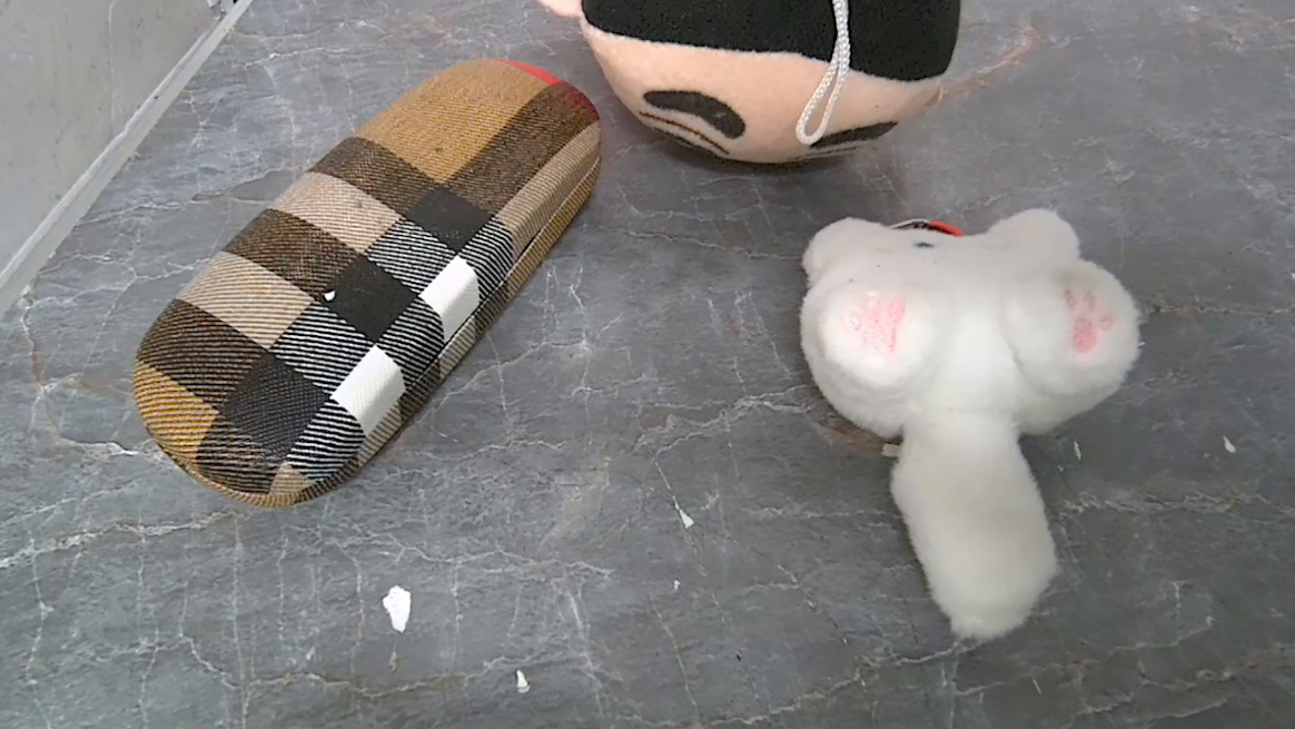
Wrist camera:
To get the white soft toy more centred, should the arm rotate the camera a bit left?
no

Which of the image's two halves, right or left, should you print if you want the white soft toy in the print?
right

